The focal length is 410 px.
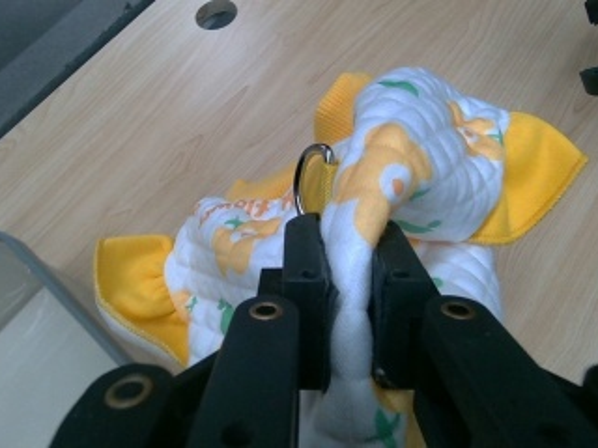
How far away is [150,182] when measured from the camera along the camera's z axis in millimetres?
382

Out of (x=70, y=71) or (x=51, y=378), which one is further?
(x=70, y=71)

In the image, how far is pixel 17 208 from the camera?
389 mm

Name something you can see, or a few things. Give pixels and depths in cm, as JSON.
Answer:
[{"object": "quilted yellow-and-white cloth", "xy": [425, 178], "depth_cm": 10.7}]

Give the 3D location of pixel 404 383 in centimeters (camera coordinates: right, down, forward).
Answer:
(2.1, 3.2, 8.2)

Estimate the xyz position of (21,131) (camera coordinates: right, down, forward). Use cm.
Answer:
(-29.5, -9.8, 42.6)

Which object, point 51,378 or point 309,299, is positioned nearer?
point 309,299

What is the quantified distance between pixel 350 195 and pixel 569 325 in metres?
0.278

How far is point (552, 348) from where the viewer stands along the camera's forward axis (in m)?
0.285

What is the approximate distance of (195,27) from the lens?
458mm

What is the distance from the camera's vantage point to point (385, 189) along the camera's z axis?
0.094 m

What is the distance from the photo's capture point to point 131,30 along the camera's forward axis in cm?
46.9

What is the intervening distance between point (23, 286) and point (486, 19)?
0.500 metres

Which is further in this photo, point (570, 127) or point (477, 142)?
point (570, 127)

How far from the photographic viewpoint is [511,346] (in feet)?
0.203

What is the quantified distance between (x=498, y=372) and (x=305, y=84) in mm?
384

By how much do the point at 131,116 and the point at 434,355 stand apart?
0.422 meters

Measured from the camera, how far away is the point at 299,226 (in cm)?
10.5
